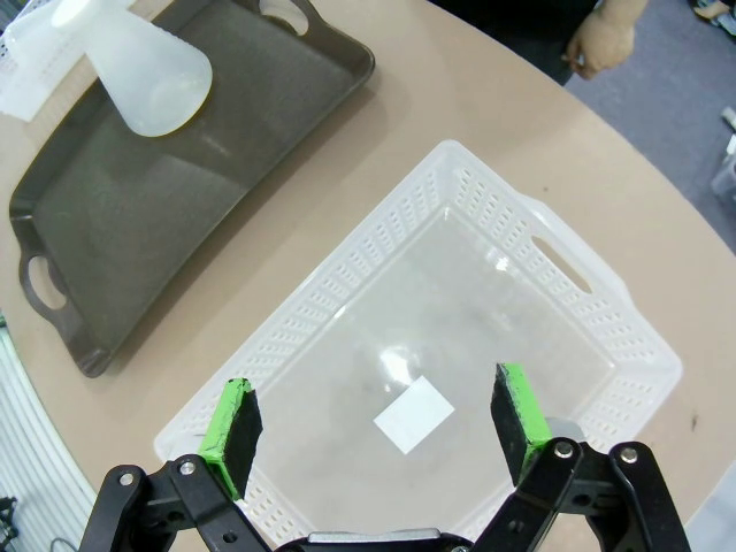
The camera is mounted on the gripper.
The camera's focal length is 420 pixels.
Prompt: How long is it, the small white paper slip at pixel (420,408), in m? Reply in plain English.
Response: I'd guess 0.05 meters.

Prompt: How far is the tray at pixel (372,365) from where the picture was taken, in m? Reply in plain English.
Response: About 0.31 meters from the camera.

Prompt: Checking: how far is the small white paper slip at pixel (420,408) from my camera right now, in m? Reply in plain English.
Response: 0.30 meters from the camera.

